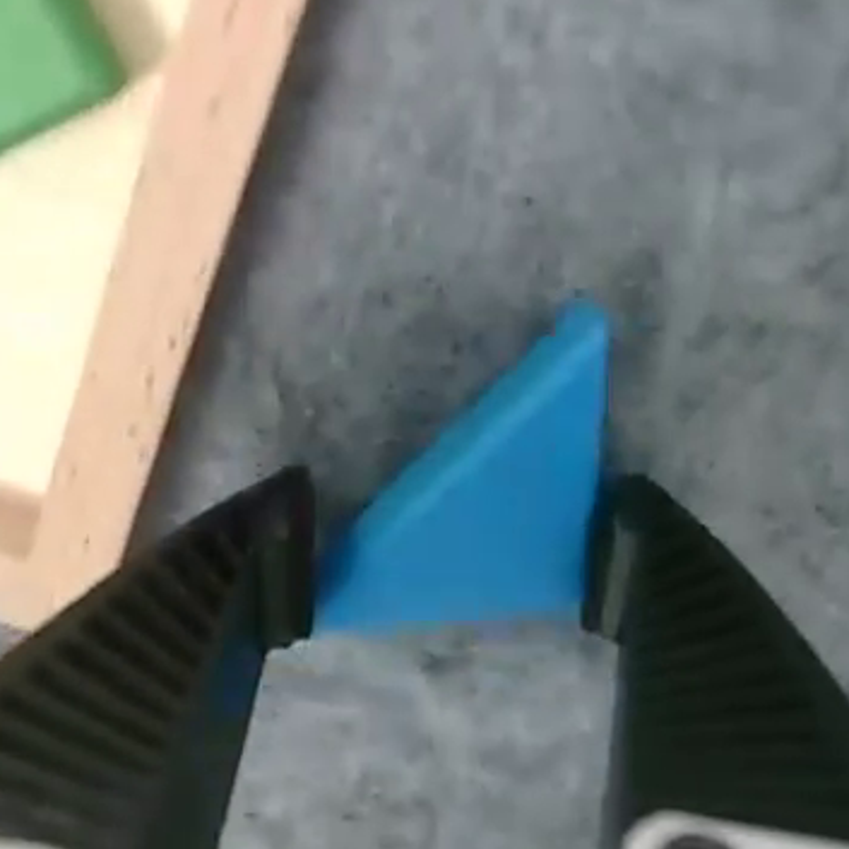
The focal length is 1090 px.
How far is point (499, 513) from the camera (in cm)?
11.1
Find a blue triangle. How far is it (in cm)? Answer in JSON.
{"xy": [472, 537], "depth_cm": 11.2}
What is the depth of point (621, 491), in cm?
11.4
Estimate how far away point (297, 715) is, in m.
0.13
